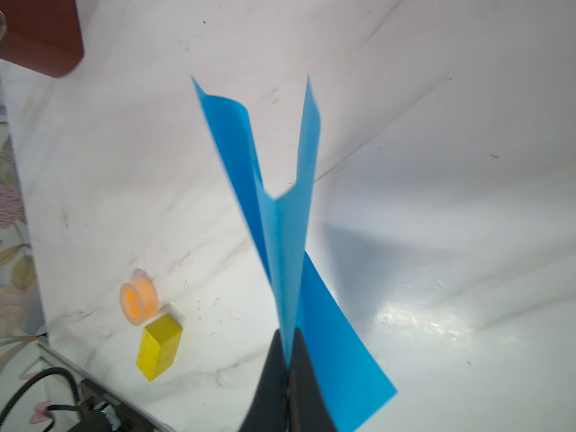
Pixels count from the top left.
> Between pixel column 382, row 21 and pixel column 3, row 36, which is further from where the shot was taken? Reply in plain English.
Between pixel column 3, row 36 and pixel column 382, row 21, the one lying at greater depth is pixel column 3, row 36.
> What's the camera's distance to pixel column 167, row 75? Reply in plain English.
Pixel column 167, row 75 appears at a camera distance of 0.233 m.
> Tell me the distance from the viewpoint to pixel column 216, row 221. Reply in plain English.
The camera is separated from pixel column 216, row 221 by 0.233 m.
